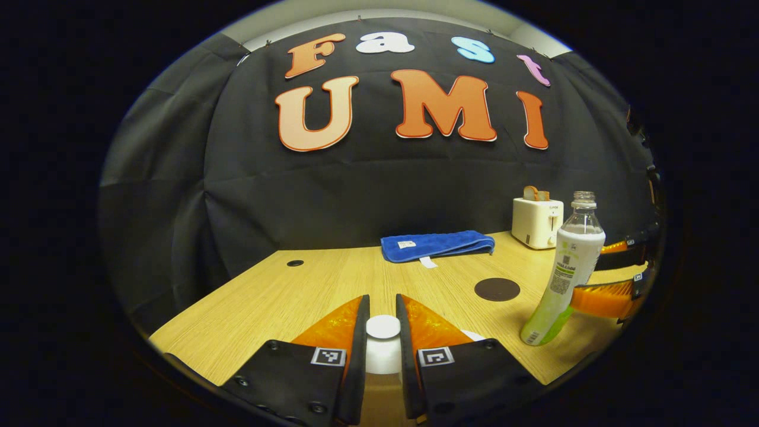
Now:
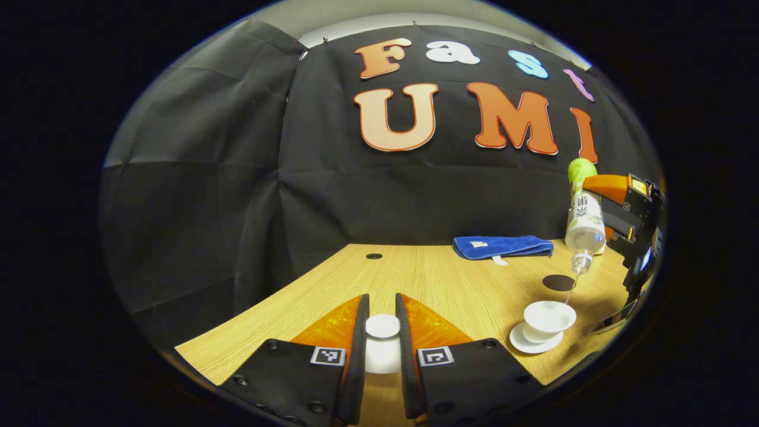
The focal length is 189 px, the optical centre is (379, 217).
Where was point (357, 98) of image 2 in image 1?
[277, 99]
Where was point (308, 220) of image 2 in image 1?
[234, 229]
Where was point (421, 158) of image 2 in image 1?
[339, 156]
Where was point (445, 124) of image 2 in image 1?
[363, 117]
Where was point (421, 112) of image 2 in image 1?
[338, 107]
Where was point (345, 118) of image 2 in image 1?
[267, 121]
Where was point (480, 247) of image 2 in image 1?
[407, 248]
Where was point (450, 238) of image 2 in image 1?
[378, 238]
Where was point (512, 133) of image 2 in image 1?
[439, 120]
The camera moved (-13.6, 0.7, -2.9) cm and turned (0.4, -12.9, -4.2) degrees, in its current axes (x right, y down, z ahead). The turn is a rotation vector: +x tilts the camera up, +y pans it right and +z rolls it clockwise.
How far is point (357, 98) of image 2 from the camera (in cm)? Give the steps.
Match in image 1: (277, 99)
Lens distortion: too large to triangulate
Depth ≈ 60.7 cm
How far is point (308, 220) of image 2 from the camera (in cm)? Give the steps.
Match in image 1: (234, 229)
Lens distortion: too large to triangulate
Depth ≈ 70.6 cm
